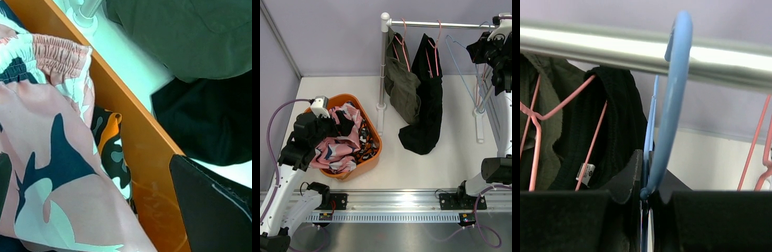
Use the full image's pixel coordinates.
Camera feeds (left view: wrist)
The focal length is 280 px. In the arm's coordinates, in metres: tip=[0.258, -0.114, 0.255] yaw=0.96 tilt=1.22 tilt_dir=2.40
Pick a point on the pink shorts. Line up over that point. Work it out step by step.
Pink shorts: at (10, 94)
Going straight down, the gripper lands at: (78, 168)
Offset right in the image ~ -0.044 m
Offset up in the image ~ 0.041 m
Image right, in the arm's axes = (cos(yaw), sin(yaw)) = (cos(0.96), sin(0.96)) = (0.574, 0.819)
Image up, in the arm's axes = (-sin(yaw), cos(yaw)) = (-0.819, 0.574)
Move = offset right * image right + offset up * image up = -0.044 * (0.574, 0.819) + 0.041 * (-0.819, 0.574) = (-0.059, -0.013) m
Target = tip + move = (0.258, -0.114) + (-0.059, -0.013) = (0.199, -0.127) m
Length of the move = sqrt((-0.059)**2 + (-0.013)**2) = 0.060 m
Lined up to begin with (within 0.02 m)? 0.060 >= 0.02, so no
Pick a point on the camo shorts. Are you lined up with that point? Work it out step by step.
Camo shorts: at (112, 144)
Going straight down, the gripper lands at: (78, 168)
Offset right in the image ~ 0.051 m
Offset up in the image ~ 0.036 m
Image right, in the arm's axes = (cos(yaw), sin(yaw)) = (cos(0.96), sin(0.96)) = (0.574, 0.819)
Image up, in the arm's axes = (-sin(yaw), cos(yaw)) = (-0.819, 0.574)
Move = offset right * image right + offset up * image up = 0.051 * (0.574, 0.819) + 0.036 * (-0.819, 0.574) = (0.000, 0.062) m
Target = tip + move = (0.258, -0.114) + (0.000, 0.062) = (0.258, -0.052) m
Length of the move = sqrt(0.000**2 + 0.062**2) = 0.062 m
Lined up (within 0.02 m)? 0.062 >= 0.02, so no
